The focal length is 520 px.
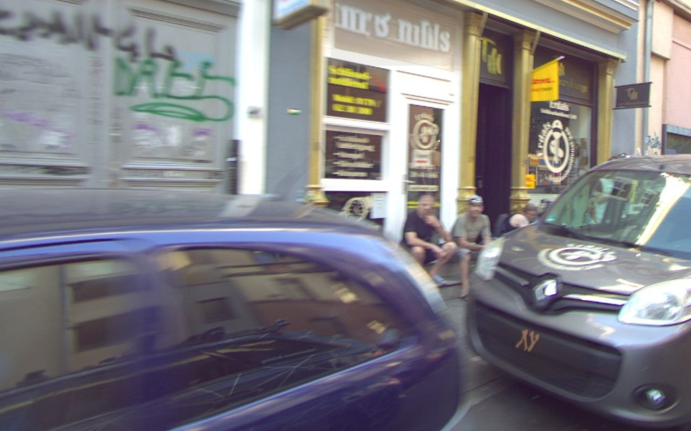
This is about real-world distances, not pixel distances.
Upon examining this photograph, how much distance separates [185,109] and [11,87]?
4.23 ft

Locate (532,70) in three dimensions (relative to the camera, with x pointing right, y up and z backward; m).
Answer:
(2.76, 2.06, -7.30)

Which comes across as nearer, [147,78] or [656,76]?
[147,78]

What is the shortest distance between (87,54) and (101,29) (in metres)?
0.24

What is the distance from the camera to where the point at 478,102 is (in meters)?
7.79

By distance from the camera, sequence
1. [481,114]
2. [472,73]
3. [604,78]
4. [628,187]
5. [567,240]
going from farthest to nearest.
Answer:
[604,78], [481,114], [472,73], [628,187], [567,240]

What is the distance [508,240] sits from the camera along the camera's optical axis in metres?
3.91

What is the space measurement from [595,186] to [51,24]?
15.1 feet

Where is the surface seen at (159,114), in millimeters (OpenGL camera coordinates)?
(-1654, 882, -4839)

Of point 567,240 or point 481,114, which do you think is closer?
point 567,240

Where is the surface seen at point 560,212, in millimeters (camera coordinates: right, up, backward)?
(1921, 16, -4466)

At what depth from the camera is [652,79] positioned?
9.45 meters

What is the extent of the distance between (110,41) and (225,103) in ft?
3.55

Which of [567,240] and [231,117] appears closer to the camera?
[567,240]

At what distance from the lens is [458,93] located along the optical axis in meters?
6.85

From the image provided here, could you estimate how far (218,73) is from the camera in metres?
5.10

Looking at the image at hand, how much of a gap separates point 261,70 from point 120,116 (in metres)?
1.32

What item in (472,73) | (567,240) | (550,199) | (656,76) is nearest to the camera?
(567,240)

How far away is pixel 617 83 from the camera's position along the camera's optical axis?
8.58 meters

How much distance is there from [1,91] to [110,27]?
0.94 meters

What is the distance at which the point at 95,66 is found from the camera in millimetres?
4549

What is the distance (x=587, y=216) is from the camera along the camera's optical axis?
398 centimetres

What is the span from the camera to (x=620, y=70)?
878 centimetres
